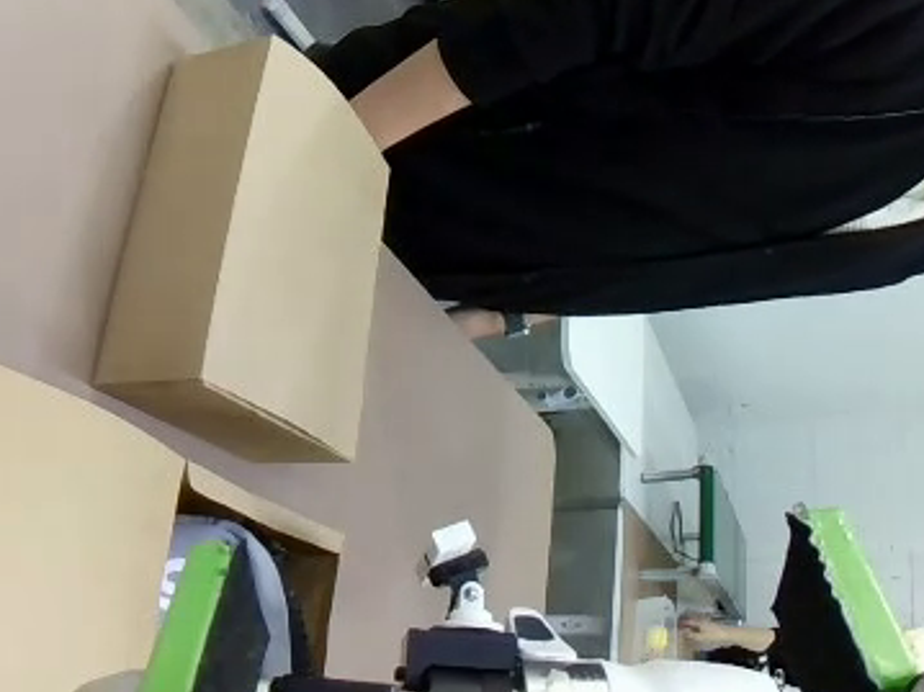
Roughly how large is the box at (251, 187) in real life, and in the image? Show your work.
True span: about 27.0 cm
Opposite edges: (222, 445), (269, 39)
Apparent span = sqrt((269 - 222)^2 + (445 - 39)^2) = 409 px
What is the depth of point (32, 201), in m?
0.497
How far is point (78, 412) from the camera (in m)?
0.411
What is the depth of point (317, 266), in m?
0.618
